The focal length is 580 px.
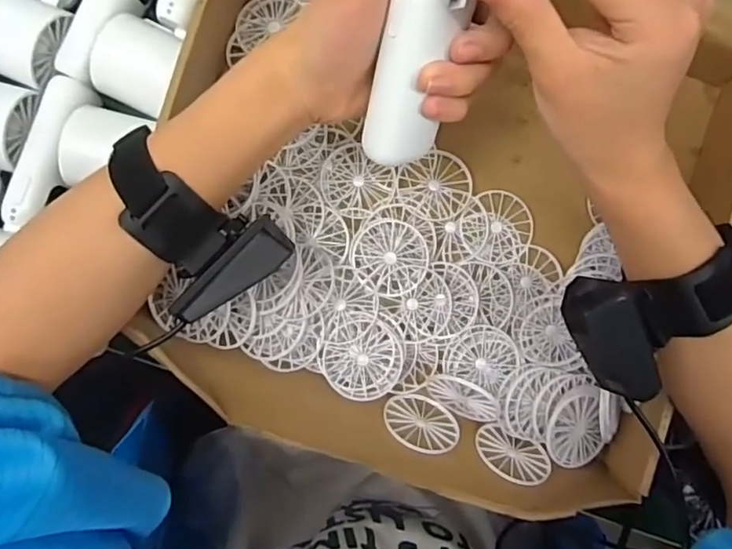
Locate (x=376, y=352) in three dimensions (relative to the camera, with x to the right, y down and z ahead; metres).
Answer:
(0.007, 0.051, 0.377)

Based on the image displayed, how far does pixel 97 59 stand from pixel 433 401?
307mm

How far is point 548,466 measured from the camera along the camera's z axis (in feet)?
1.229

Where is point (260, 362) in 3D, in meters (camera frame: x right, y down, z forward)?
(-0.068, 0.057, 0.380)

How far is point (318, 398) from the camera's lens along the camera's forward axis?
37.2 centimetres

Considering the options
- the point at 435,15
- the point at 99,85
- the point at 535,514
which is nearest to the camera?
the point at 435,15

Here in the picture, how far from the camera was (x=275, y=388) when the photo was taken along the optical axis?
0.368 meters

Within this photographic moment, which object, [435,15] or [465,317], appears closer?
[435,15]

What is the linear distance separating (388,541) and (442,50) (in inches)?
10.38

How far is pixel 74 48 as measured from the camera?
14.68 inches

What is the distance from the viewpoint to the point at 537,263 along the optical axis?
39.8cm

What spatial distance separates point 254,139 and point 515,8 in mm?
135

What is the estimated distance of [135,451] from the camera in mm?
507

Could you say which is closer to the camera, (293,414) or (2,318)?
(2,318)

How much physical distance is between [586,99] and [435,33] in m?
0.070

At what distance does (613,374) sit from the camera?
297 millimetres

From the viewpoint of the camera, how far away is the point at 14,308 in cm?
27.4

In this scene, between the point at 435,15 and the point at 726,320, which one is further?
the point at 726,320

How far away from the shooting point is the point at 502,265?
394mm

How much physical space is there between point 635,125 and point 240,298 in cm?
25.3

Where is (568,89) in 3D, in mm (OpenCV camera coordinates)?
(82, -75, 229)

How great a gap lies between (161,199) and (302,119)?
7.8 cm

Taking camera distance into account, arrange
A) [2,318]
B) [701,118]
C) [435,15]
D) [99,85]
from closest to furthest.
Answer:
[435,15], [2,318], [99,85], [701,118]
